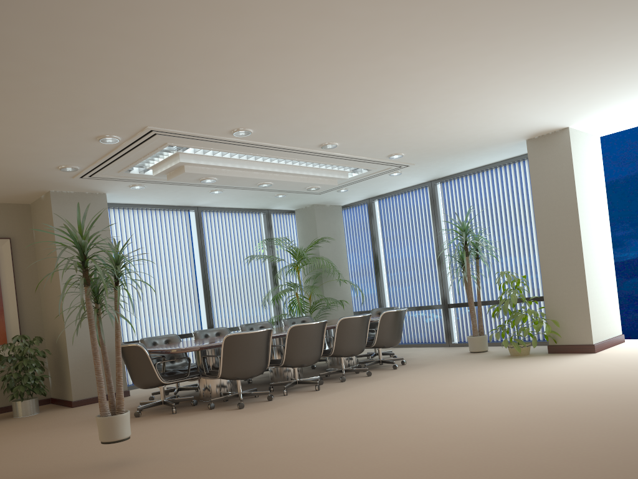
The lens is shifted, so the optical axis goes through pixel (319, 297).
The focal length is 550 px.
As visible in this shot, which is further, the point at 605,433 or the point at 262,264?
the point at 262,264

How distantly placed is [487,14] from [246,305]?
751cm

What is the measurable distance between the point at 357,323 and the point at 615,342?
12.4 ft

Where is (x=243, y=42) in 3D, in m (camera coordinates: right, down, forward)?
(-0.55, -1.86, 4.01)

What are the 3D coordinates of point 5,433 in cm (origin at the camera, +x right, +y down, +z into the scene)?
(-355, 154, 622)

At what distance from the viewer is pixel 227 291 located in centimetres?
1041

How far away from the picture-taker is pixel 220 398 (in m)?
6.36

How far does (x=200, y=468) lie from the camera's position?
3960 mm

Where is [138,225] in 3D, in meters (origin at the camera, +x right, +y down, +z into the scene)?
(-3.07, -1.23, 9.32)

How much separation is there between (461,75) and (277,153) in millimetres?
2705

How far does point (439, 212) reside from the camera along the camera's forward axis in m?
10.00

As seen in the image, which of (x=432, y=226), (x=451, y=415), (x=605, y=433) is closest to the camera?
(x=605, y=433)

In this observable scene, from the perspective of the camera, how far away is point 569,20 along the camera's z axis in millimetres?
4235

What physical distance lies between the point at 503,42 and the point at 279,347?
186 inches

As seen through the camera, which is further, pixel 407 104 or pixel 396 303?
pixel 396 303

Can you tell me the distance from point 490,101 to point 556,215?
7.77ft

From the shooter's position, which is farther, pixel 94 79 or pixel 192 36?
pixel 94 79

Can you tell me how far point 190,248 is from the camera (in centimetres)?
996

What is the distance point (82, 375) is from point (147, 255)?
2.47m

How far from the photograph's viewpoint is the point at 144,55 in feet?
13.3

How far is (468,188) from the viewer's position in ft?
31.6

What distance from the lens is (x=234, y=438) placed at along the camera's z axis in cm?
478

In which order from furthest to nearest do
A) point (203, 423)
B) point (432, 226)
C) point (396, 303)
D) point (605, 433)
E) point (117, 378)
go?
point (396, 303), point (432, 226), point (203, 423), point (117, 378), point (605, 433)
